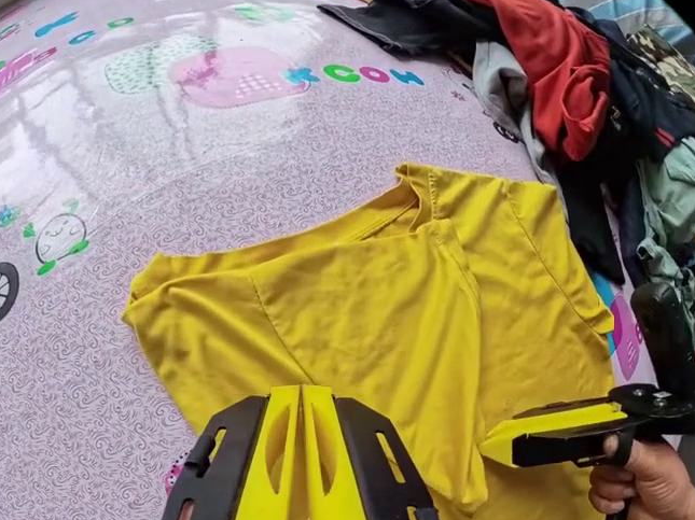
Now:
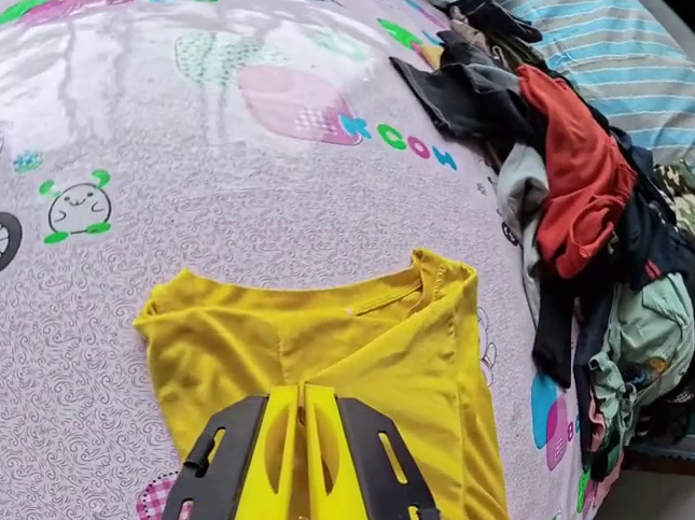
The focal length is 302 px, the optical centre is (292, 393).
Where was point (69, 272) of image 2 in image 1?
[63, 292]
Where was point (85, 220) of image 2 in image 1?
[67, 244]
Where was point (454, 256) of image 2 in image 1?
[446, 165]
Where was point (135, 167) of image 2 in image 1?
[97, 185]
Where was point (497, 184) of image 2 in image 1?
[474, 87]
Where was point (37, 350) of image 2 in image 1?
[51, 366]
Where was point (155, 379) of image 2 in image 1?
[152, 361]
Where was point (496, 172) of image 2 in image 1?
[469, 77]
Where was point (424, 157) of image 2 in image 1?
[383, 82]
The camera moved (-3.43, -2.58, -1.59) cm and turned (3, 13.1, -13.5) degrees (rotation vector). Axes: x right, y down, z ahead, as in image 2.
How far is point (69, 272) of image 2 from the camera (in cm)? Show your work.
In image 1: (63, 292)
Lens distortion: too large to triangulate
Depth ≈ 14.9 cm
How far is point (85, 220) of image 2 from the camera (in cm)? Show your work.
In image 1: (67, 244)
Lens distortion: too large to triangulate
Depth ≈ 15.2 cm
